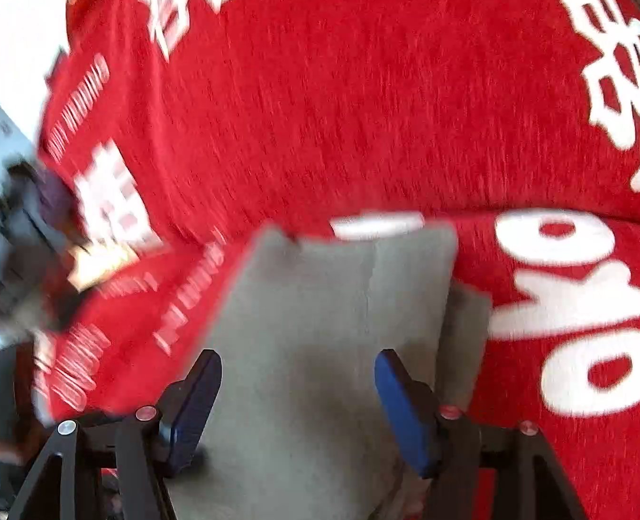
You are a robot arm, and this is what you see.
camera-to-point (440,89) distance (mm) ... 177
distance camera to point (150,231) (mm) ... 514
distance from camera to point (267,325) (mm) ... 201
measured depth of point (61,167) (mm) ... 548
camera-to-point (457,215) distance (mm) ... 254
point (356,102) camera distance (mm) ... 212
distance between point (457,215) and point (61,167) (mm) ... 932
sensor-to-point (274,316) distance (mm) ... 205
